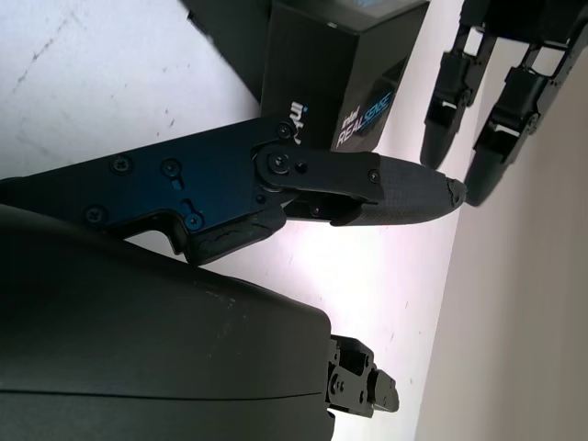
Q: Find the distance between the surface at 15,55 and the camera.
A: It's 10.7 cm away.
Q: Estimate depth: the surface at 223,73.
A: I'd say 16.8 cm.
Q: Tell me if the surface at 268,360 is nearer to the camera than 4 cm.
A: nope
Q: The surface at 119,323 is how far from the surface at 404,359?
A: Looks like 38.6 cm.
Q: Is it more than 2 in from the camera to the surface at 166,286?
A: yep
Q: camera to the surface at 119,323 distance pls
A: It's about 5.5 cm away.
